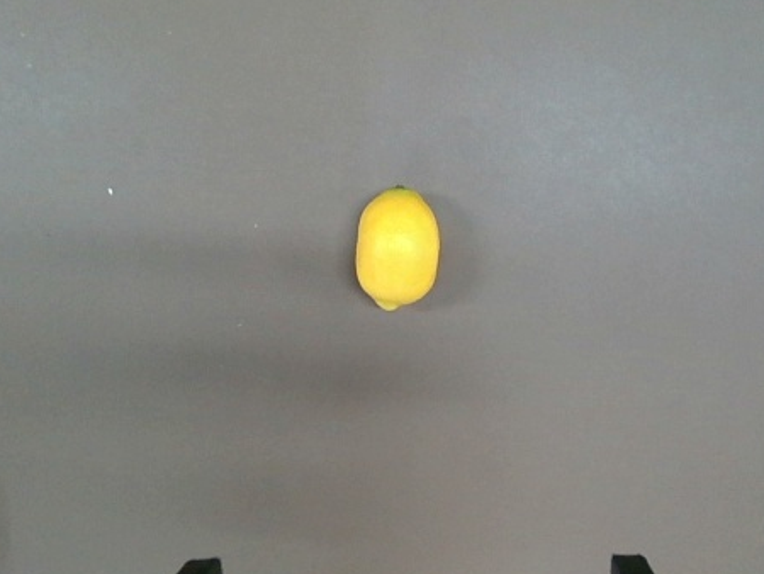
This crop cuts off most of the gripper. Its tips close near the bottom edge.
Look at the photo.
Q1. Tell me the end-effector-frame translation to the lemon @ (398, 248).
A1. You'd move 30 mm left, 81 mm up and 310 mm forward.

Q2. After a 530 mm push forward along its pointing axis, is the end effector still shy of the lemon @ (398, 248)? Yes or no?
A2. No.

